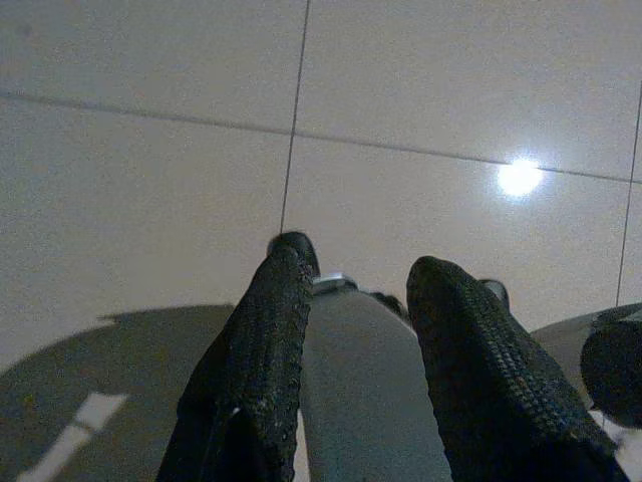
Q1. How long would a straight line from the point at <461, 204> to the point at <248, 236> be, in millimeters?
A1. Approximately 360 millimeters

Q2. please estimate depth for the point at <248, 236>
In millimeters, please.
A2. Approximately 641 millimeters

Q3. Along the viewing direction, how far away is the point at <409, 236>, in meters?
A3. Approximately 0.670 meters

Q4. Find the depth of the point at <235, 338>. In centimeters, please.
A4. Approximately 6.9 centimeters

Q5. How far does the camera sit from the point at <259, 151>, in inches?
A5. Approximately 25.4 inches

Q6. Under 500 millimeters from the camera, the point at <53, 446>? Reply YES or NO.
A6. NO

